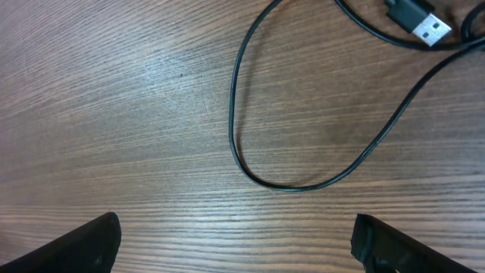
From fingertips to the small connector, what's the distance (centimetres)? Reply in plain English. From the fingertips, the distance to the small connector comes to 13.5 cm.
